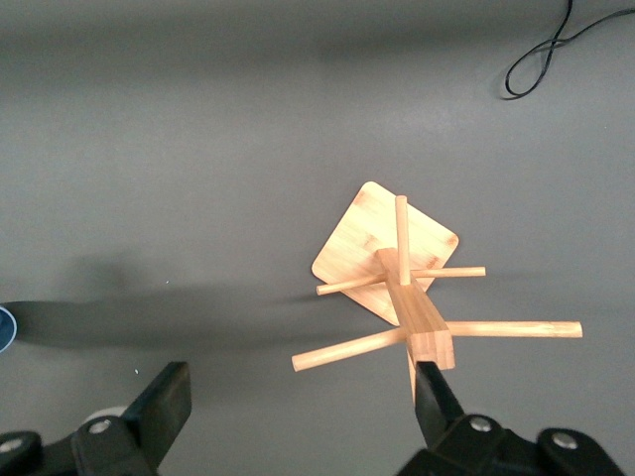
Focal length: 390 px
The camera depth at the spot at pixel column 75, row 173 is 59.2 centimeters.
The photo places the spot at pixel column 228, row 429 at a depth of 62.2 centimeters.
The z-distance from the camera to the spot at pixel column 331, row 272 is 57.4 centimeters.
